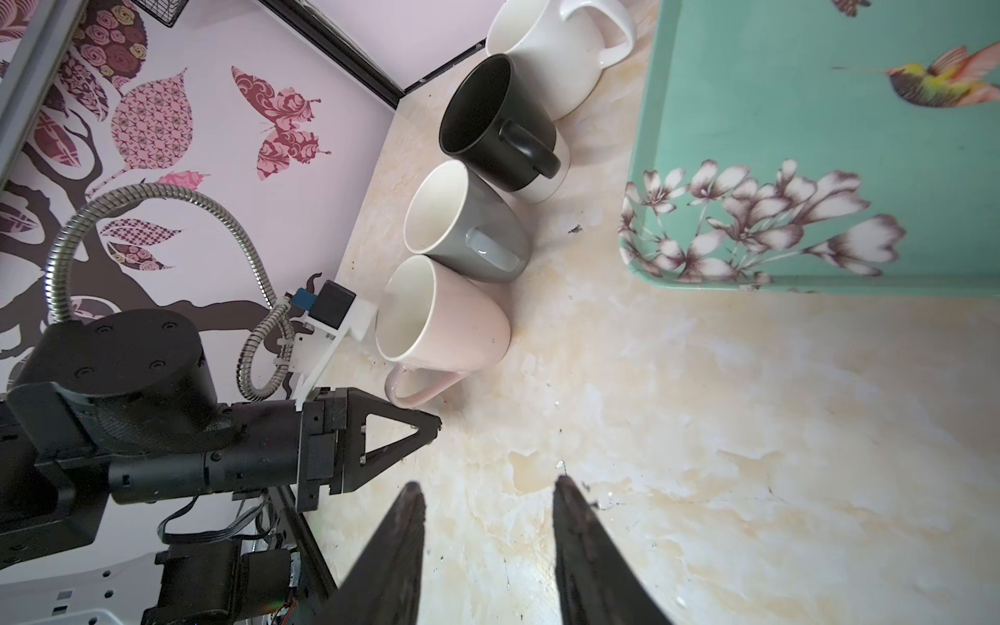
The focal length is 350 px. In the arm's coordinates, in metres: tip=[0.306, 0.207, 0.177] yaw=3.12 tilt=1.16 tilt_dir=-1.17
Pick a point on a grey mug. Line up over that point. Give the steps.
Grey mug: pixel (463, 226)
Where the gripper would land: (679, 503)
Offset right in the picture ~ -0.079 m
Offset up in the picture ~ 0.175 m
Picture right, in the arm's axes = (cos(yaw), sin(yaw)) = (cos(3.12), sin(3.12)) = (-1.000, 0.022)
Picture up, in the arm's axes = (-sin(yaw), cos(yaw)) = (-0.022, -1.000)
Move = offset right * picture right + offset up * picture up = -0.079 * (-1.000, 0.022) + 0.175 * (-0.022, -1.000) = (0.075, -0.177) m
Goal = tip + move = (0.306, 0.207) + (0.075, -0.177) = (0.381, 0.030) m
Distance to move = sqrt(0.075**2 + (-0.177)**2) = 0.192 m
Lined up before the move (within 0.02 m)? 0.192 >= 0.02, so no
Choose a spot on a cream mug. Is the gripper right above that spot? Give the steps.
Cream mug: pixel (442, 328)
Where the gripper would land: (679, 503)
Offset right in the picture ~ -0.112 m
Offset up in the picture ~ 0.110 m
Picture right, in the arm's axes = (cos(yaw), sin(yaw)) = (cos(3.12), sin(3.12)) = (-1.000, 0.022)
Picture up, in the arm's axes = (-sin(yaw), cos(yaw)) = (-0.022, -1.000)
Move = offset right * picture right + offset up * picture up = -0.112 * (-1.000, 0.022) + 0.110 * (-0.022, -1.000) = (0.110, -0.112) m
Goal = tip + move = (0.306, 0.207) + (0.110, -0.112) = (0.416, 0.095) m
Distance to move = sqrt(0.110**2 + (-0.112)**2) = 0.157 m
Lined up (within 0.02 m)? 0.157 >= 0.02, so no
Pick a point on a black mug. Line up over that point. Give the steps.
Black mug: pixel (498, 133)
Where the gripper would land: (679, 503)
Offset right in the picture ~ -0.040 m
Offset up in the picture ~ 0.239 m
Picture right, in the arm's axes = (cos(yaw), sin(yaw)) = (cos(3.12), sin(3.12)) = (-1.000, 0.022)
Picture up, in the arm's axes = (-sin(yaw), cos(yaw)) = (-0.022, -1.000)
Move = offset right * picture right + offset up * picture up = -0.040 * (-1.000, 0.022) + 0.239 * (-0.022, -1.000) = (0.035, -0.240) m
Goal = tip + move = (0.306, 0.207) + (0.035, -0.240) = (0.341, -0.033) m
Distance to move = sqrt(0.035**2 + (-0.240)**2) = 0.243 m
Lined up before the move (within 0.02 m)? 0.243 >= 0.02, so no
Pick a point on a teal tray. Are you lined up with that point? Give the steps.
Teal tray: pixel (814, 172)
Where the gripper would land: (679, 503)
Offset right in the picture ~ 0.117 m
Offset up in the picture ~ 0.152 m
Picture right, in the arm's axes = (cos(yaw), sin(yaw)) = (cos(3.12), sin(3.12)) = (-1.000, 0.022)
Picture up, in the arm's axes = (-sin(yaw), cos(yaw)) = (-0.022, -1.000)
Move = offset right * picture right + offset up * picture up = 0.117 * (-1.000, 0.022) + 0.152 * (-0.022, -1.000) = (-0.120, -0.149) m
Goal = tip + move = (0.306, 0.207) + (-0.120, -0.149) = (0.186, 0.058) m
Distance to move = sqrt((-0.120)**2 + (-0.149)**2) = 0.191 m
Lined up (within 0.02 m)? 0.191 >= 0.02, so no
